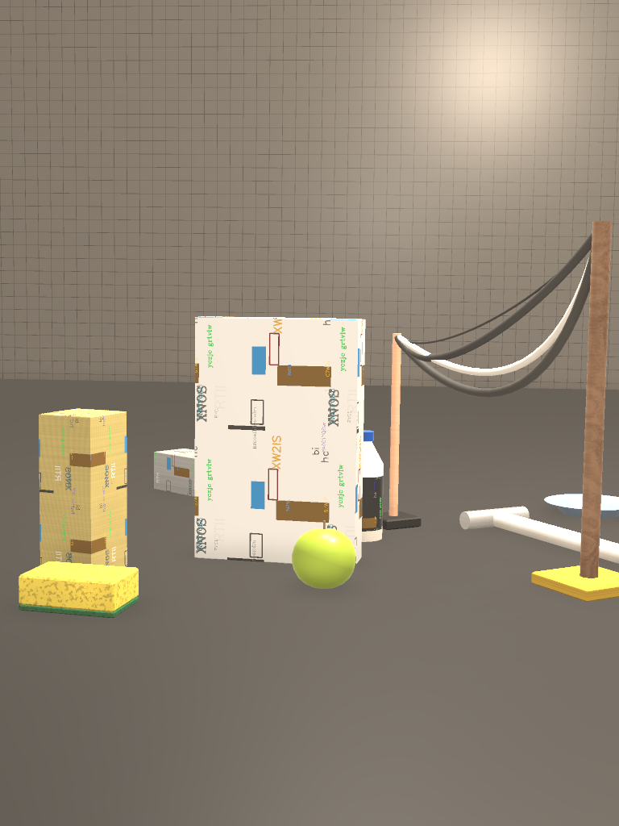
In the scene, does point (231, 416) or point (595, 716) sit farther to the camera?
point (231, 416)

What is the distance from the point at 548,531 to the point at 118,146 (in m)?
3.341

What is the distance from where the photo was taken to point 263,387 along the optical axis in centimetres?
145.6

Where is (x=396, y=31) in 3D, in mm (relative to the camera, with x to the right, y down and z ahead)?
(333, -1463, 4394)

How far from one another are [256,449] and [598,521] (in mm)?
433

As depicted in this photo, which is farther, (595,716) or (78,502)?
(78,502)

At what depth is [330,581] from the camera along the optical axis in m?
1.321

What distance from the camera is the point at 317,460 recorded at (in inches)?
57.12

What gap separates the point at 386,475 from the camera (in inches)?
87.36

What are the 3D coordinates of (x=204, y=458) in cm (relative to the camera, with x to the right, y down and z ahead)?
(-13.6, 5.9, 148.1)

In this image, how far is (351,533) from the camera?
1451 millimetres

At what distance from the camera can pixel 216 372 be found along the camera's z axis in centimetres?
146.7

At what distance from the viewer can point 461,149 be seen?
4420 millimetres

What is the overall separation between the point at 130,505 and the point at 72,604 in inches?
25.61

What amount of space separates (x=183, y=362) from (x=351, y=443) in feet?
10.496

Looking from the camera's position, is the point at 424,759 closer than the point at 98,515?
Yes

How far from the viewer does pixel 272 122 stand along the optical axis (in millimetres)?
4462
